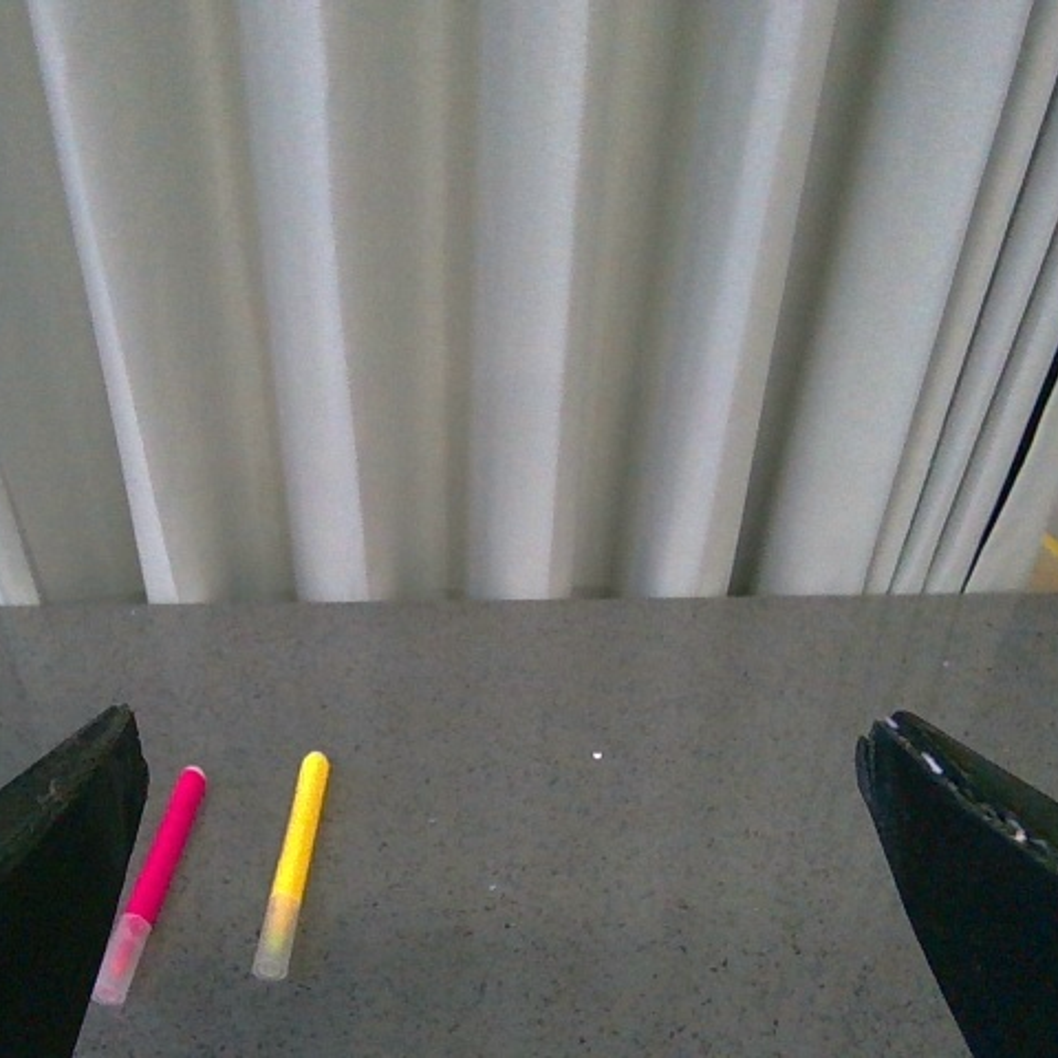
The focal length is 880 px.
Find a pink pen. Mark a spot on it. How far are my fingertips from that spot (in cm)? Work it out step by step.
Where the fingertips would meet: at (486, 737), depth ≈ 10.0 cm
Pink pen: at (131, 935), depth ≈ 39.8 cm
Forward = object depth - fingertip depth = 39.8 - 10.0 = 29.8 cm
Right of the fingertips ≈ -13.9 cm
Down from the fingertips ≈ 15.8 cm
Straight-line distance = √(forward² + right² + down²) = √(29.8² + (-13.9)² + 15.8²) = 36.5 cm
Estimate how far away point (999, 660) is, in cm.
57.9
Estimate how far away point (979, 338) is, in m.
0.541
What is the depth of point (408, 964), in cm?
39.1
